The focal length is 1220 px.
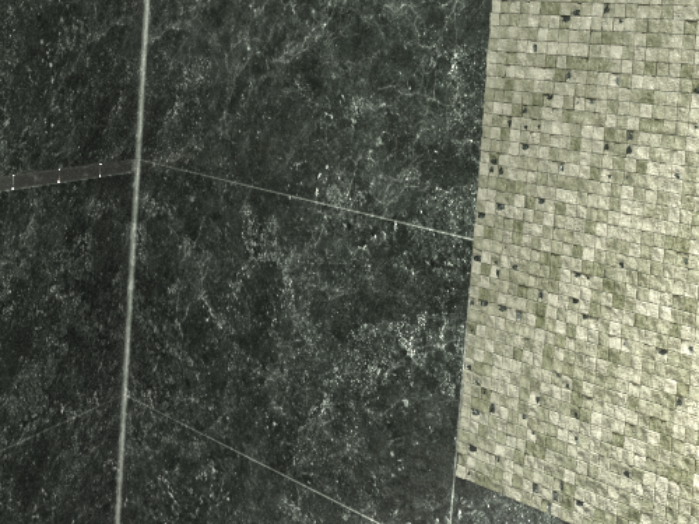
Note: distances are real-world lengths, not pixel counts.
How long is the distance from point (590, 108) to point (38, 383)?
1335mm

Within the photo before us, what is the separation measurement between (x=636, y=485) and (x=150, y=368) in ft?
4.31

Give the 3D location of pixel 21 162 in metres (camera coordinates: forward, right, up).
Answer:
(2.39, -0.64, 0.19)

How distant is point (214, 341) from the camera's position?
260 centimetres

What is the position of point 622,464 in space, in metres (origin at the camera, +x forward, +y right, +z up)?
(1.83, 0.40, -0.30)

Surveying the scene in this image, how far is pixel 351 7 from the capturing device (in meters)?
2.21

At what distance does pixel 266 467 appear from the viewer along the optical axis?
8.18 ft

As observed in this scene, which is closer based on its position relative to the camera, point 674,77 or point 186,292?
point 674,77

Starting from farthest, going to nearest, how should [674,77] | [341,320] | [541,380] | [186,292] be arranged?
[186,292]
[341,320]
[541,380]
[674,77]

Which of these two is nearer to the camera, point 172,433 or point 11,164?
point 11,164

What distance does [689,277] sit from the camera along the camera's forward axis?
1.71m

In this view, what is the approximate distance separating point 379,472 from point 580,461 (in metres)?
0.47

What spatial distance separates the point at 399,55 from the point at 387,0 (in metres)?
0.10

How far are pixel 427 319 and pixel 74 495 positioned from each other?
1054 millimetres

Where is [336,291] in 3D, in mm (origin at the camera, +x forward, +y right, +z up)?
(2296, -24, -53)

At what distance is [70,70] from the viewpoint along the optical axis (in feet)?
8.18

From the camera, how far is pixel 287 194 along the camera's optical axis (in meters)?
2.39

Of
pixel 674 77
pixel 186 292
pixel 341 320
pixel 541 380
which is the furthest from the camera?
pixel 186 292

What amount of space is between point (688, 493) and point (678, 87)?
1.89ft

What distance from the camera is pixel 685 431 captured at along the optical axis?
1.74m

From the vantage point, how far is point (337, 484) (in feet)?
7.65

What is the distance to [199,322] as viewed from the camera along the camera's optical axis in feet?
8.66
